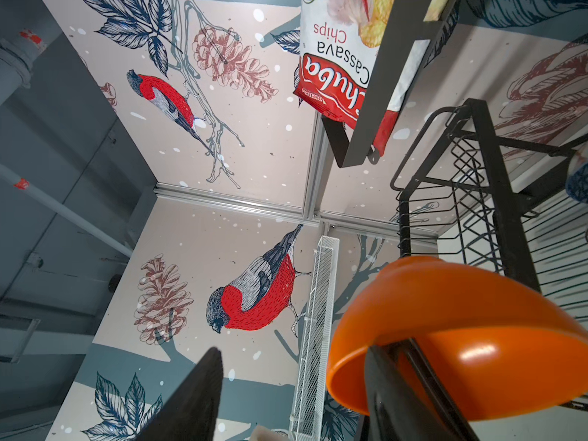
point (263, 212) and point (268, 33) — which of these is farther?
point (263, 212)

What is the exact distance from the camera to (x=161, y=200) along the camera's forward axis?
85.8cm

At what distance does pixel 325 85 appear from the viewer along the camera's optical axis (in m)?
0.35

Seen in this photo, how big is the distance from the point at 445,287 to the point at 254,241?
0.74 m

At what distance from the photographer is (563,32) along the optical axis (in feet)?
1.11

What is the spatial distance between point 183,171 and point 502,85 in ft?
2.60

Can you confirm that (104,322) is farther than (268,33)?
Yes

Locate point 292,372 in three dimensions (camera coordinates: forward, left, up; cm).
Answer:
(66.3, 0.4, -37.8)

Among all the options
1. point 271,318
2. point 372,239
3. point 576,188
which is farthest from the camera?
point 372,239

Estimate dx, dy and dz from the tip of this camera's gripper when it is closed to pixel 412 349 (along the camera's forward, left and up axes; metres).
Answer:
(0.061, -0.075, -0.026)

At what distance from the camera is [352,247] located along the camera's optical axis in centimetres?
81.8

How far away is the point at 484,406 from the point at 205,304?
701 mm

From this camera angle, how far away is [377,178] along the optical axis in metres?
0.66

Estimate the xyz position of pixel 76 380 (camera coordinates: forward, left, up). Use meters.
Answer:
(0.636, 0.555, -0.381)

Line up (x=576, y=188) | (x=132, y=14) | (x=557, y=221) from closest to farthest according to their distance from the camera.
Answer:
(x=576, y=188), (x=557, y=221), (x=132, y=14)

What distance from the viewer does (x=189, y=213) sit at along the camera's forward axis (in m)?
0.84

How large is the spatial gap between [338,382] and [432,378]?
0.06 meters

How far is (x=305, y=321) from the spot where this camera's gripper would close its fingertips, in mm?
628

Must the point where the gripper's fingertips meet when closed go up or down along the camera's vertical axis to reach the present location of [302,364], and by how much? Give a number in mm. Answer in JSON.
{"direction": "down", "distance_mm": 292}

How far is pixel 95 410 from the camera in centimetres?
61.2

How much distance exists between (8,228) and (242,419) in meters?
2.80

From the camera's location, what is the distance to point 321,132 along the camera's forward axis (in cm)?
49.4

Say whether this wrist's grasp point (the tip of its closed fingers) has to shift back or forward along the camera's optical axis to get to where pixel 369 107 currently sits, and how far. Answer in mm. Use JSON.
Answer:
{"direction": "forward", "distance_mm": 202}

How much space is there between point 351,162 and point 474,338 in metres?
0.28

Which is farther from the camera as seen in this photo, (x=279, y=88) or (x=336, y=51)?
(x=279, y=88)

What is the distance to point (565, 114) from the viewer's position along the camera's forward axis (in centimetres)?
42.4

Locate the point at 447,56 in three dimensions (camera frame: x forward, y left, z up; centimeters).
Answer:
(39.4, -24.7, 24.8)
